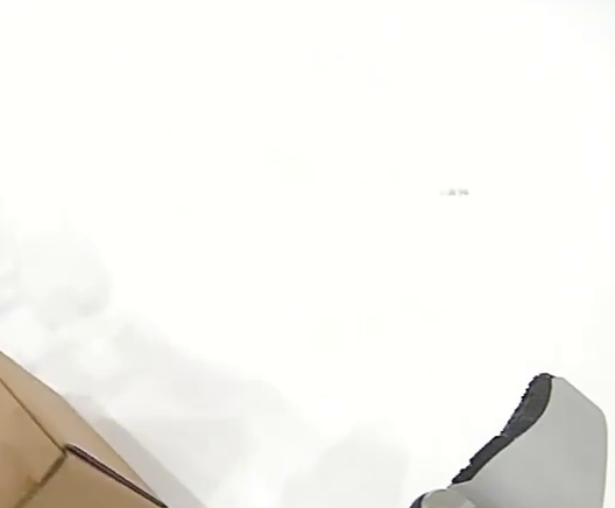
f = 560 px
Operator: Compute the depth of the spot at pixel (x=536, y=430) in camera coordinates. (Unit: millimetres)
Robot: 83
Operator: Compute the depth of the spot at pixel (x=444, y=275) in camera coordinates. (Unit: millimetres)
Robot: 229
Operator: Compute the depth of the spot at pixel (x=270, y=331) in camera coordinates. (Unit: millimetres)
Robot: 226
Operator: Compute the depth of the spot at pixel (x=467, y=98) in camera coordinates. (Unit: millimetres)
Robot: 278
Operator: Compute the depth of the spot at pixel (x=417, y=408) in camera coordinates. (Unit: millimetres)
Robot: 201
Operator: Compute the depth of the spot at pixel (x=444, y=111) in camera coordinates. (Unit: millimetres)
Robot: 276
